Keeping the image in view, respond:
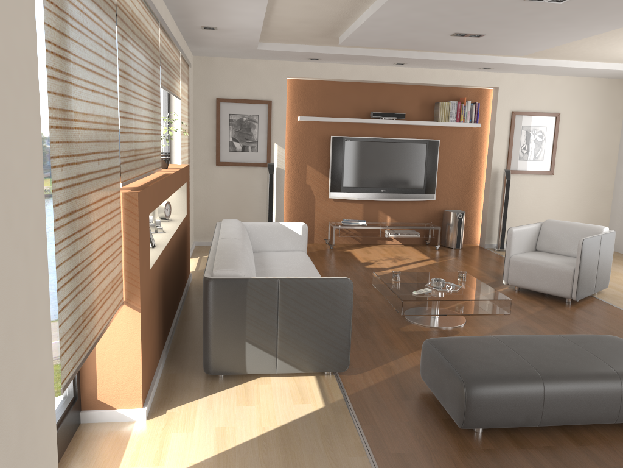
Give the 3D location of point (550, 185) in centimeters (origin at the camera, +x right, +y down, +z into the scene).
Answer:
(353, -72, 798)

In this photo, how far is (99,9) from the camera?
2.20 meters

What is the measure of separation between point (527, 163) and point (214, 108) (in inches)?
179

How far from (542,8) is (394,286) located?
2410 mm

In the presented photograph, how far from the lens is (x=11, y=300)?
1.41 meters

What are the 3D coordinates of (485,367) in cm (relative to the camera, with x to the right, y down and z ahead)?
(91, 70, 283)

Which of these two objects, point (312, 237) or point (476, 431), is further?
point (312, 237)

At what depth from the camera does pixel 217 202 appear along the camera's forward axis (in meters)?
7.37

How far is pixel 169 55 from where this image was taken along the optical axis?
4444 millimetres

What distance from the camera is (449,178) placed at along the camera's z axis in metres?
8.01

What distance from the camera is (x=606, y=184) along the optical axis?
810 centimetres

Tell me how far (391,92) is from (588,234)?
3373mm

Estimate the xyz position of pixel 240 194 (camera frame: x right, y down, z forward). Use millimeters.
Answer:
(-971, -546, 7394)

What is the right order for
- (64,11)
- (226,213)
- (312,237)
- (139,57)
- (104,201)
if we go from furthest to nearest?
(312,237) → (226,213) → (139,57) → (104,201) → (64,11)

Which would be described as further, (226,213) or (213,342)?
(226,213)

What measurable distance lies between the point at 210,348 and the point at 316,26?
3.50 meters

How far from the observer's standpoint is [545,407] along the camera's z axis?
2757 mm

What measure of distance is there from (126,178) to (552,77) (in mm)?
6872

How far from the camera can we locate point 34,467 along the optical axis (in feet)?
5.20

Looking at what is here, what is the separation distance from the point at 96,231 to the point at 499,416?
212 cm

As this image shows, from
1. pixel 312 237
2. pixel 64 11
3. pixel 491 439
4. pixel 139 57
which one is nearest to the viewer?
pixel 64 11

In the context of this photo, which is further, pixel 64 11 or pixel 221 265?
pixel 221 265

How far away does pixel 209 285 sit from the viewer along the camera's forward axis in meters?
3.20
